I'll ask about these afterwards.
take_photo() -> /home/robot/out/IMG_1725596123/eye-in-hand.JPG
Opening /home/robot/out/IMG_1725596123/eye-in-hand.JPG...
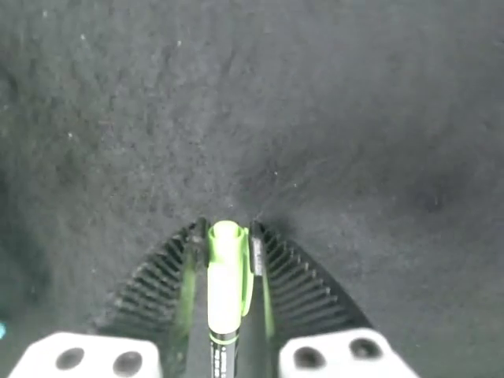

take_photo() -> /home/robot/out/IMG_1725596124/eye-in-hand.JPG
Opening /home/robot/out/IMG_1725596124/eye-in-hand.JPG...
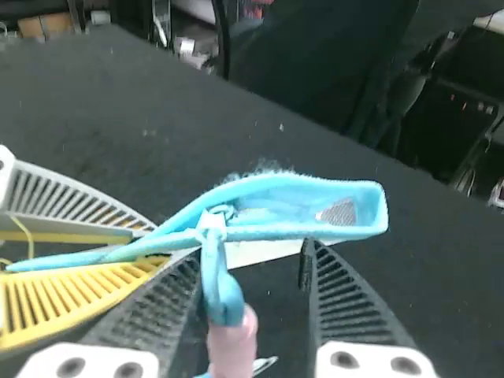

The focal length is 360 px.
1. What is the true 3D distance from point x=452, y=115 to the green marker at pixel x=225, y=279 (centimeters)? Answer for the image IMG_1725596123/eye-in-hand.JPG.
9.5
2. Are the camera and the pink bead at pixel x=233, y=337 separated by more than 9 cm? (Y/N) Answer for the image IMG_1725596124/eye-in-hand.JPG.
Y
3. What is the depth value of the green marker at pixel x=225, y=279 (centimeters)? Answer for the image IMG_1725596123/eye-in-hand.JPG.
12.6
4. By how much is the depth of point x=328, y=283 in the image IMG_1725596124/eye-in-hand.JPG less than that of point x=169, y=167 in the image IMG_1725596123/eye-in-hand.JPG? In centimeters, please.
2.5
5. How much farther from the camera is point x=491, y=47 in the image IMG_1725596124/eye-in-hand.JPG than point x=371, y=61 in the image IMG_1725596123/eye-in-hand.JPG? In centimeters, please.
101.2
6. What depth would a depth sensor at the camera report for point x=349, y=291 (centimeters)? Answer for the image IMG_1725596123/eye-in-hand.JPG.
15.3
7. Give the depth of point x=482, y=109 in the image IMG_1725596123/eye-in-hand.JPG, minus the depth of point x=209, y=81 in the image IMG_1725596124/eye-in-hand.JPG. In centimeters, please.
-41.8
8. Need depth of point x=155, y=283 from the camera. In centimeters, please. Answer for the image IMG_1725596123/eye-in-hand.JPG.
9.6
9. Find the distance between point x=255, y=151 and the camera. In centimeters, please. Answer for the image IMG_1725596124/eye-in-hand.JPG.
43.5
